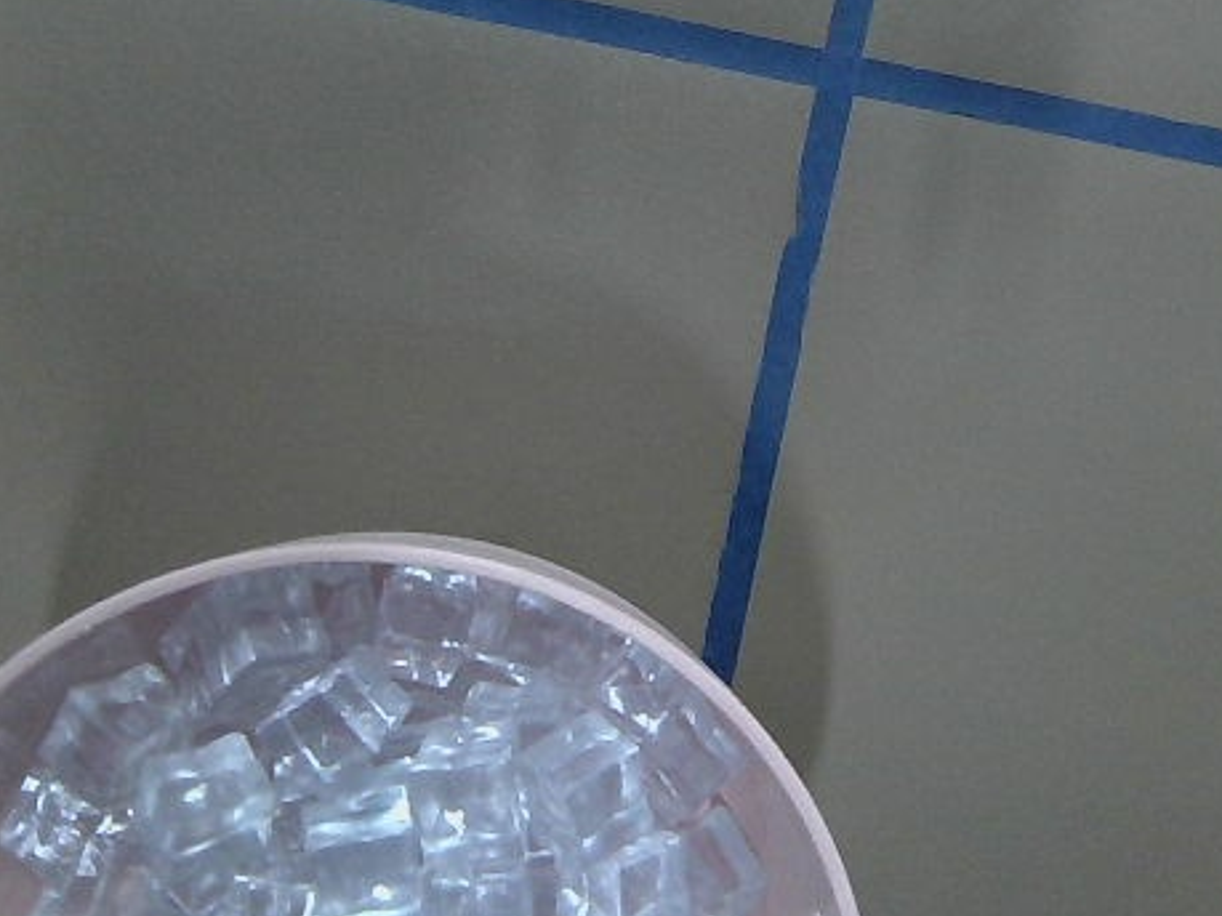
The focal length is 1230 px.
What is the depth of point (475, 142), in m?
0.32
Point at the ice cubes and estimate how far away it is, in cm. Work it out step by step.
Location: (384, 797)
Edges: (305, 873), (419, 848)
Size in the image = √((419 − 305)² + (873 − 848)²) = 117 px
Real size ≈ 2.4 cm
Distance from the camera = focal length × real size ÷ size in the image = 1230 × 2.4 ÷ 117 = 25.2 cm
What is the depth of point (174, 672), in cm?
27.8
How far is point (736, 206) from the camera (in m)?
0.33
